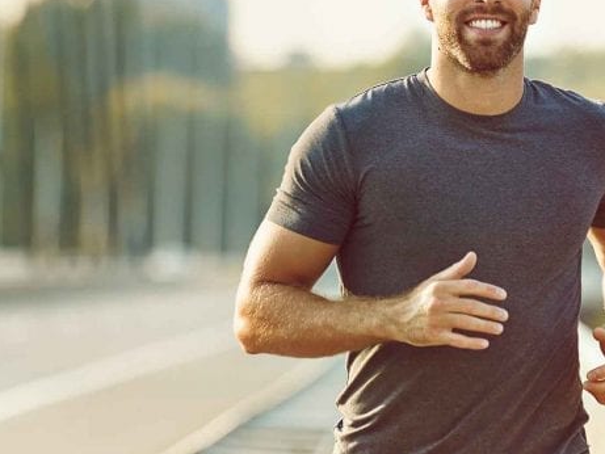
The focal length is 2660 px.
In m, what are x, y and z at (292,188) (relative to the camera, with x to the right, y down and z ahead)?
(-0.02, -0.07, 4.90)

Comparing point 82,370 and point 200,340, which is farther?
point 200,340

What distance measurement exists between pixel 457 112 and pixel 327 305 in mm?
458

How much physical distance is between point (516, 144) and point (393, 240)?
32 cm

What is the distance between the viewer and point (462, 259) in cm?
475

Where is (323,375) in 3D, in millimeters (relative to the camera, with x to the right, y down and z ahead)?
(183, 1296, 23152)

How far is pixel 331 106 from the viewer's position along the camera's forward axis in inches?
195

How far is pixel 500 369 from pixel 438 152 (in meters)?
0.42

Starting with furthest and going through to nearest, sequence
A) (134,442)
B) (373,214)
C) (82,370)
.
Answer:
(82,370)
(134,442)
(373,214)

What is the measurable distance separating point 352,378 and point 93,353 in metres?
29.6

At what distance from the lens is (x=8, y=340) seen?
36.7 m

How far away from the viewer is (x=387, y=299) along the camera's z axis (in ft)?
15.4

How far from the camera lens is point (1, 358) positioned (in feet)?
104

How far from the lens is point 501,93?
16.4 ft

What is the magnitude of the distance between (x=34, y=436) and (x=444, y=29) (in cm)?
1570

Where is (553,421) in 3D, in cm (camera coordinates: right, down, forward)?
(47, 37, 500)

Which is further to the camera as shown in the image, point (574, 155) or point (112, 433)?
point (112, 433)

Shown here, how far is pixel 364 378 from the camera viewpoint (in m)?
4.92

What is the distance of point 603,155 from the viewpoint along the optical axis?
5.16m

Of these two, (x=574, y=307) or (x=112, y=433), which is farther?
(x=112, y=433)

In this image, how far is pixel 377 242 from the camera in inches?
192

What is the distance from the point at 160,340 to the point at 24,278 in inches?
917

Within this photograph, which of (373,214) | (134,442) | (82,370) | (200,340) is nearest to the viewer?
(373,214)
